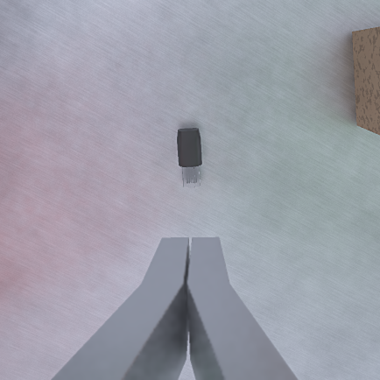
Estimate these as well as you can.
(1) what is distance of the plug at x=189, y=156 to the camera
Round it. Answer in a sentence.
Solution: The plug at x=189, y=156 sits about 24 centimeters away.
